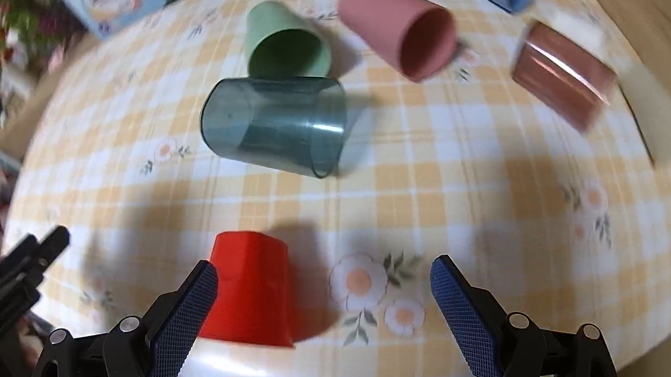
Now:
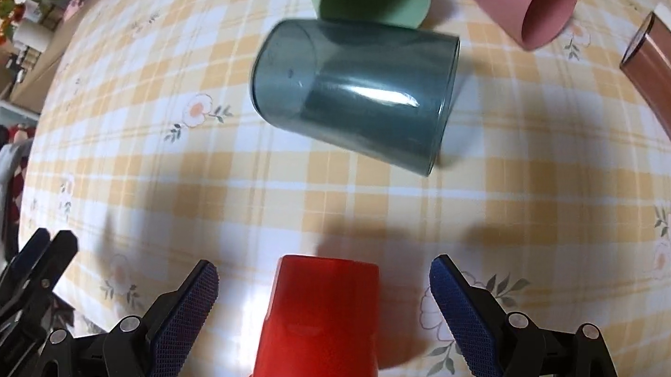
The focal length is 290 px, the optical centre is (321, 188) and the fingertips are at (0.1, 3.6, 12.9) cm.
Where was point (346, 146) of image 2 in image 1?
[270, 167]
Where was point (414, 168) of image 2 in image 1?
[317, 179]
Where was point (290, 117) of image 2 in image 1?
[231, 149]
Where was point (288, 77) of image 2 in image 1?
[228, 120]
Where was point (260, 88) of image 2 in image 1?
[207, 129]
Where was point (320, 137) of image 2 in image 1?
[252, 161]
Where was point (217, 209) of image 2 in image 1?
[177, 223]
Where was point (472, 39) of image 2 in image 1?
[370, 80]
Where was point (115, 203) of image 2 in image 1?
[96, 226]
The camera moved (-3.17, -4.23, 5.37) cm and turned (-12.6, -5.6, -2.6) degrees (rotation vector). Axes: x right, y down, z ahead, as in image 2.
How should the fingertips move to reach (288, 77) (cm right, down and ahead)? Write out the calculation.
Match in image 1: (228, 120)
Lens distortion: too large to triangulate
Estimated depth ≈ 12.3 cm
Right of the camera ≈ -1.5 cm
Down from the camera ≈ -5.0 cm
Offset = (right, down, depth) - fingertips = (-1.5, -5.0, 12.3) - (0.1, 3.6, 12.9) = (-1.6, -8.6, -0.6) cm
Between the fingers? no
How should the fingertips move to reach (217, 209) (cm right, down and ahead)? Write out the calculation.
Match in image 1: (177, 223)
Lens distortion: significant, but it mostly cancels in the depth
Corrected for the turn = (177, 223) rotated by (12.6, 5.6, 2.6) degrees = (211, 153)
Shift in y = 153 - 209 = -56 px
Pixels from centre = 153 - 188 = -35 px
Depth = (focal length * move down - pixels from centre * move ahead) / shift = (290 * (-4.23) - (-35) * 5.37) / (-56) = (-1226.7 - (-187.95)) / (-56) = -1038.75 / (-56) = 18.5 cm
Right of the camera ≈ -7.0 cm
Down from the camera ≈ 1.4 cm
Offset = (right, down, depth) - fingertips = (-7.0, 1.4, 18.5) - (0.1, 3.6, 12.9) = (-7.1, -2.2, 5.6) cm
Between the fingers? no
